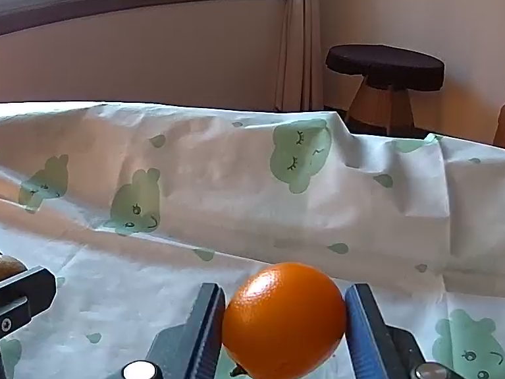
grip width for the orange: 36 mm
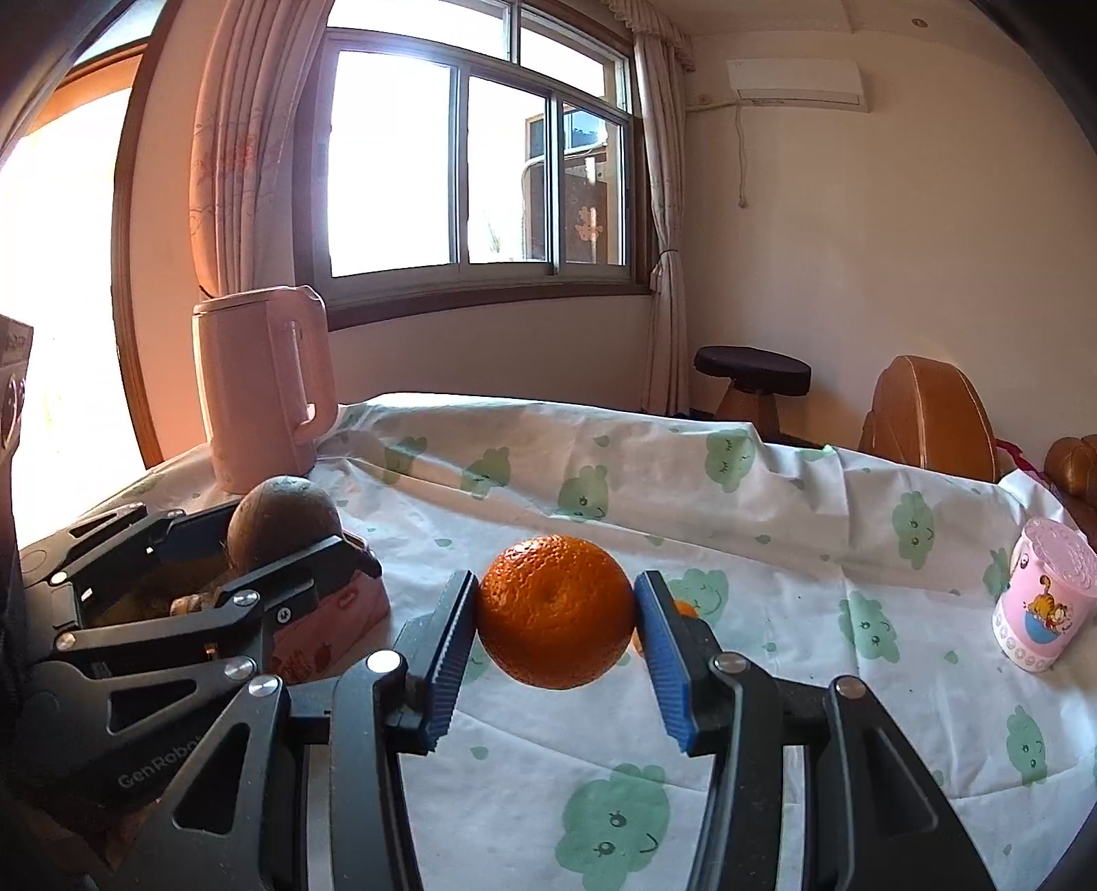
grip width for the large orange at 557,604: 42 mm
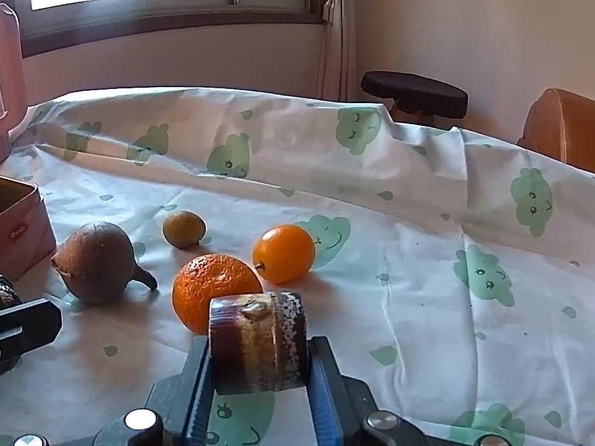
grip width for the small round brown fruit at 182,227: 27 mm
